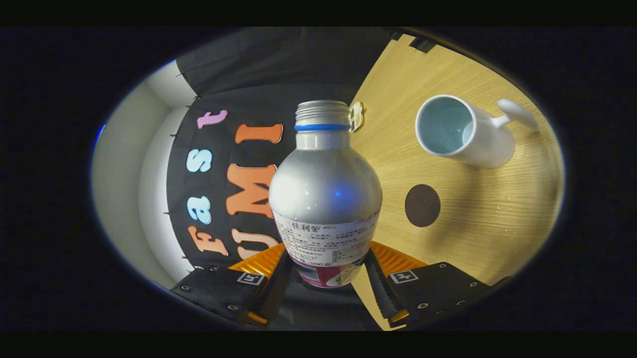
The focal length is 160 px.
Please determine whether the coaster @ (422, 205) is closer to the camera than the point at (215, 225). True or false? True
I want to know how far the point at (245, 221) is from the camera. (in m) 0.633 metres
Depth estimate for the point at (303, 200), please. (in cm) 7.2 centimetres
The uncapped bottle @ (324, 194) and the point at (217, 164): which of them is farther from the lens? The point at (217, 164)
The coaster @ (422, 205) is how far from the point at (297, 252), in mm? 203 millimetres
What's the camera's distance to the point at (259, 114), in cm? 61.0 centimetres
